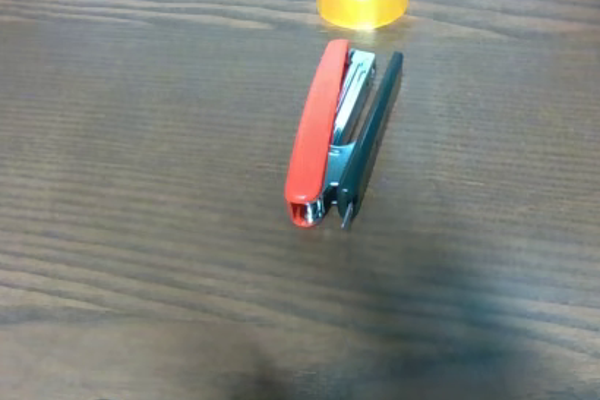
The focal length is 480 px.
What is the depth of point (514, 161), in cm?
22.1
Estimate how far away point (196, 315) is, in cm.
19.3
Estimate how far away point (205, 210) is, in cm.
21.7
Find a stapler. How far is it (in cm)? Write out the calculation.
Pixel: (331, 161)
Opposite edges: (300, 124), (377, 148)
Size in pixels = √((377 - 300)² + (148 - 124)²) = 81 px
Actual size ≈ 3.6 cm
Distance = focal length × actual size / size in pixels = 480 × 3.6 / 81 = 21.3 cm
